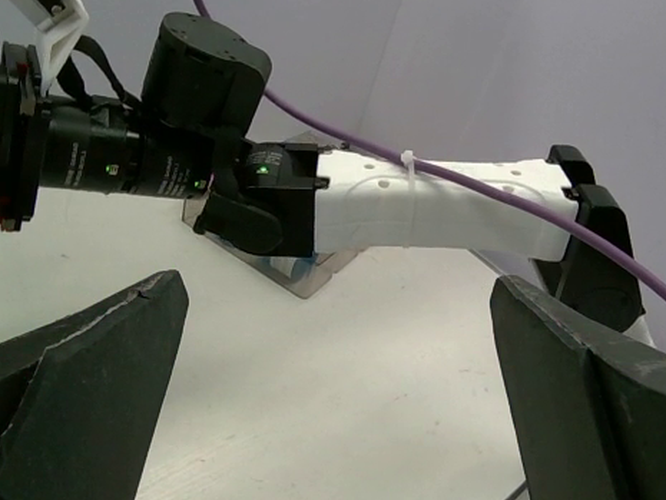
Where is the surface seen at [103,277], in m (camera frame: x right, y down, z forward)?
(-0.279, 0.033, 0.699)

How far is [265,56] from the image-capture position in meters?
0.341

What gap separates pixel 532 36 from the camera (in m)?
0.873

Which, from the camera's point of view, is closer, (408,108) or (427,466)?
(427,466)

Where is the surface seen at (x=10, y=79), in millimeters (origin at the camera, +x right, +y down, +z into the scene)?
(-160, -85, 280)

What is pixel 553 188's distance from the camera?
14.70 inches

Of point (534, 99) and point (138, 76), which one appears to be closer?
point (138, 76)

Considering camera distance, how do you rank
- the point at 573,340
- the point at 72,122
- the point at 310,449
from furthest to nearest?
the point at 310,449 > the point at 72,122 > the point at 573,340

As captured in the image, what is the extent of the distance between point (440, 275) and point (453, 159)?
265 mm

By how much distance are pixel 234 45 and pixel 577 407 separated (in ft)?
0.976

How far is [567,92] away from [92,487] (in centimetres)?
90.1

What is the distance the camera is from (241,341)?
677 millimetres

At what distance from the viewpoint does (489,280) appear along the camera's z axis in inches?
36.01

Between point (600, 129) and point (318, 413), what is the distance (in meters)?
0.592

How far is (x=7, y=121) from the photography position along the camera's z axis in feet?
0.944

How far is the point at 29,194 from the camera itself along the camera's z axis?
1.046 feet

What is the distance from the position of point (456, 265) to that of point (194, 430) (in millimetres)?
514

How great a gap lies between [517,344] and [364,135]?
1.104 metres

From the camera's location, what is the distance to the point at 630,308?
0.393 m

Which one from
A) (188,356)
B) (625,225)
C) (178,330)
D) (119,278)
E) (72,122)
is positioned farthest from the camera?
(119,278)

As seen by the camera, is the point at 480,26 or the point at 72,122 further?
the point at 480,26

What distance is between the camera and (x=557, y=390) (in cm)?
10.0

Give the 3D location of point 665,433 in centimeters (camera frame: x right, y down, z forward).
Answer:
(3.9, 2.1, 6.5)
